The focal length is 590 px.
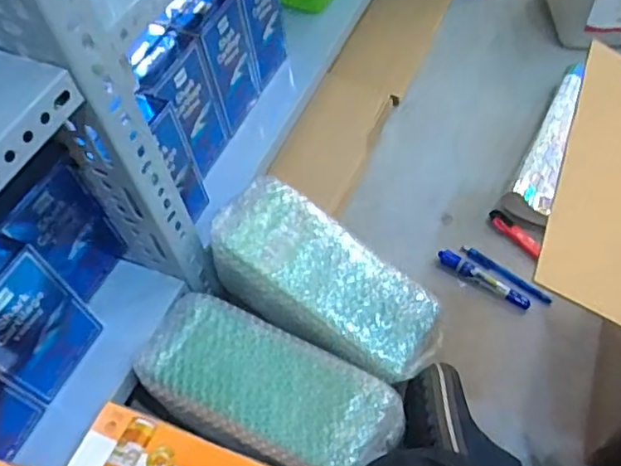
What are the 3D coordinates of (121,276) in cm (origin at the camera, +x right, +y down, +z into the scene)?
(-20.7, 4.8, 68.8)

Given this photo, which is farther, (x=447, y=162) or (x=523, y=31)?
(x=523, y=31)

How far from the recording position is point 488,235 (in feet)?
2.643

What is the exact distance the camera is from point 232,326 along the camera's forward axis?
2.027 ft

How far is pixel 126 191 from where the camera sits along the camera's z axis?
0.559 m

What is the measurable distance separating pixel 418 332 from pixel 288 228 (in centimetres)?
17.5

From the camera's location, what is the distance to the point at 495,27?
108.2 centimetres

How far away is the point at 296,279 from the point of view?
0.610 m

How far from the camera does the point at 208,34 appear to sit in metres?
0.680

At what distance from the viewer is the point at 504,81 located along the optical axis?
1.029 meters

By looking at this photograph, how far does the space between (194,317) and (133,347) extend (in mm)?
71

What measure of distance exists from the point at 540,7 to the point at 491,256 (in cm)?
55.8

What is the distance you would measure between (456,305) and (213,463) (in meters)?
0.352

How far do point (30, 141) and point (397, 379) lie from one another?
38.4 cm

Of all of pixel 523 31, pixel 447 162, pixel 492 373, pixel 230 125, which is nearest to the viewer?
pixel 492 373

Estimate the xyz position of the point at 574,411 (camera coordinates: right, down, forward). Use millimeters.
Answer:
(305, 207, 650)

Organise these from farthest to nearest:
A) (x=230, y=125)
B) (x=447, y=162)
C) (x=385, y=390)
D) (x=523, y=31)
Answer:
(x=523, y=31), (x=447, y=162), (x=230, y=125), (x=385, y=390)

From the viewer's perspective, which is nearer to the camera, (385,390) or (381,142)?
(385,390)

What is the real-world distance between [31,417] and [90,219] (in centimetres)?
19.7

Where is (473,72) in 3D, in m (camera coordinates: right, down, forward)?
(0.308, -0.304, 1.082)

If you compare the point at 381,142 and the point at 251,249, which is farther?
the point at 381,142

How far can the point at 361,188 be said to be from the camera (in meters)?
0.870

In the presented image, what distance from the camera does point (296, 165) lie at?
82.0 centimetres
